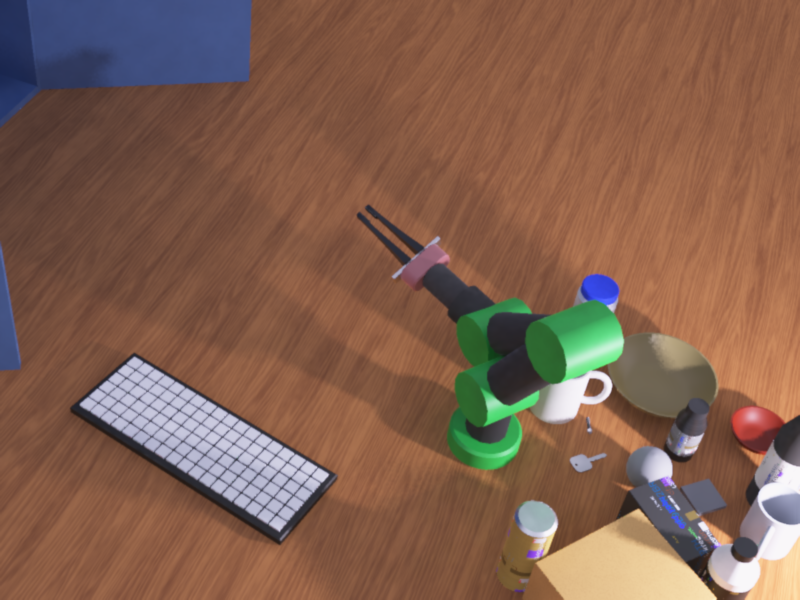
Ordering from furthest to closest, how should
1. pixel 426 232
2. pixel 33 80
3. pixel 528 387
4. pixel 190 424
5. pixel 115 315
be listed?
pixel 33 80
pixel 426 232
pixel 115 315
pixel 190 424
pixel 528 387

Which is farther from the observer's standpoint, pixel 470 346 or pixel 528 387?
pixel 470 346

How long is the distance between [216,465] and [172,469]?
58 mm

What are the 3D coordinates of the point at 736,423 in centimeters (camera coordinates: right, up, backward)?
(49.7, -18.2, -172.9)

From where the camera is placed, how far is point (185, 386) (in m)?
1.655

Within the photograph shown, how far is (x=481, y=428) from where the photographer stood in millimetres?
1600

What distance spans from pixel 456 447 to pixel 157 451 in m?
0.407

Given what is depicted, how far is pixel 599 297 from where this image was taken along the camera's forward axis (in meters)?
1.721

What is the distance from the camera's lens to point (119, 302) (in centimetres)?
177.2

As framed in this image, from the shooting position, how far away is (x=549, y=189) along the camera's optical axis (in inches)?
82.04

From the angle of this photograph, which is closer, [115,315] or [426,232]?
[115,315]

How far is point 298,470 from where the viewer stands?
5.170ft

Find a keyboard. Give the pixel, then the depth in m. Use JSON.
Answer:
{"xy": [206, 447], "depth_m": 1.581}

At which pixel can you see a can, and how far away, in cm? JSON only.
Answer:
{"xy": [526, 544], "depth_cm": 142.1}

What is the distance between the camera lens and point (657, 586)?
143.1 centimetres

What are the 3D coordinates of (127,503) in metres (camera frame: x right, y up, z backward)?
(-0.355, -0.265, -1.525)

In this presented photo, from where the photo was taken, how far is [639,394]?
5.769 feet

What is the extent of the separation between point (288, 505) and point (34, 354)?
450mm

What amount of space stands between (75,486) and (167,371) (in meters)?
0.228
